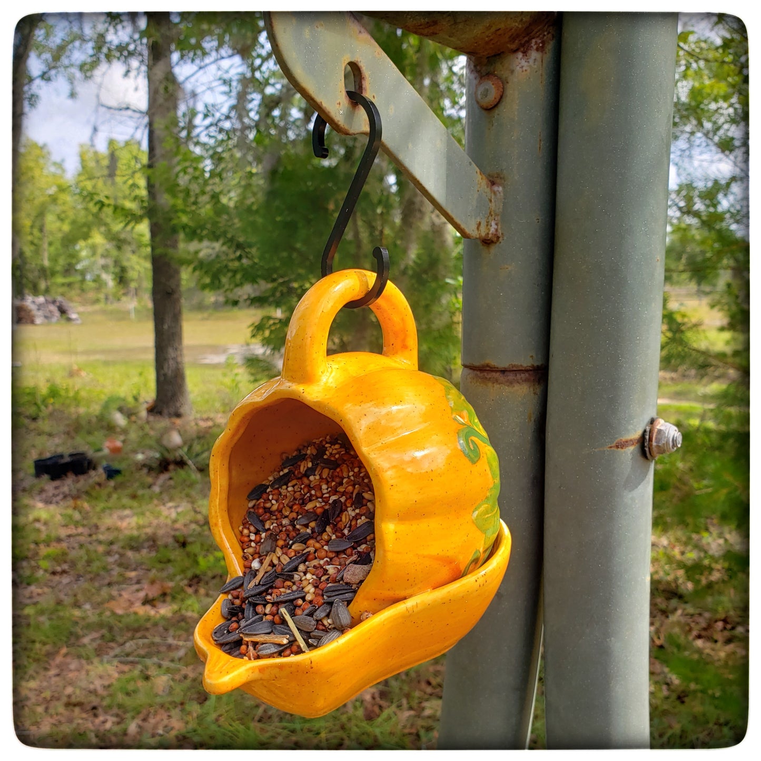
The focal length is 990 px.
What's the depth to the black metal s-hook (centimeters)? -> 46.5 centimetres
What's the depth to the yellow ceramic bird feeder located at (408, 499) (centimeters)? -> 44.8 centimetres
What's the depth to point (620, 327) (centimeters)? -> 53.3 centimetres
